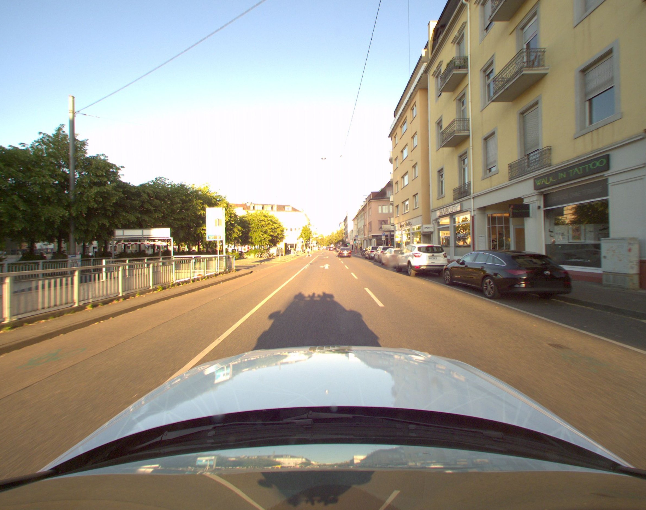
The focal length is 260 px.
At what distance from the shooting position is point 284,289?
32.0 ft

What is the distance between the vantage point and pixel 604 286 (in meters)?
8.16

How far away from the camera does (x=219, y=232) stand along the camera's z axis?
647 inches

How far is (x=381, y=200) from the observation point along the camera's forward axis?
5445 centimetres

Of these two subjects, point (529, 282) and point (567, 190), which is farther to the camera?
point (567, 190)

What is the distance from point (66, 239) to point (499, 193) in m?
27.6

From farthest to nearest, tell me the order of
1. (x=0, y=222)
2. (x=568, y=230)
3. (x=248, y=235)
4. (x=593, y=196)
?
(x=248, y=235) → (x=0, y=222) → (x=568, y=230) → (x=593, y=196)

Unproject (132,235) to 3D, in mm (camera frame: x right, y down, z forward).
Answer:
(-12423, -1262, 17445)

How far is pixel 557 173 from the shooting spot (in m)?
10.2

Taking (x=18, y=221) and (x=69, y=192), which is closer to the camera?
(x=18, y=221)

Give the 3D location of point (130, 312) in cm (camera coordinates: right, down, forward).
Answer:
(-487, 144, 683)

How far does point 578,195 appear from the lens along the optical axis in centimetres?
975

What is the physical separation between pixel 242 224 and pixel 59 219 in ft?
76.6

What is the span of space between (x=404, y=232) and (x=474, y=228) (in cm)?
1631

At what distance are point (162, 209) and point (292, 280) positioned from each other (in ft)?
51.1

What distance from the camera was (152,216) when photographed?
67.5 ft

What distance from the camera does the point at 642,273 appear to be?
7574mm

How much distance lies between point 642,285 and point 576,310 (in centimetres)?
367

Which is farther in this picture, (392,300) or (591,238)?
(591,238)

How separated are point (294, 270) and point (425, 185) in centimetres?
1582

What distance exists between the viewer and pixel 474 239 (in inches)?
644

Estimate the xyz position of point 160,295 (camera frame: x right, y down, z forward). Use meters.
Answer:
(-5.32, 1.28, 8.80)

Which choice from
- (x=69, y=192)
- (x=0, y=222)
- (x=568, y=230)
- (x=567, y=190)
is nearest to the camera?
(x=567, y=190)
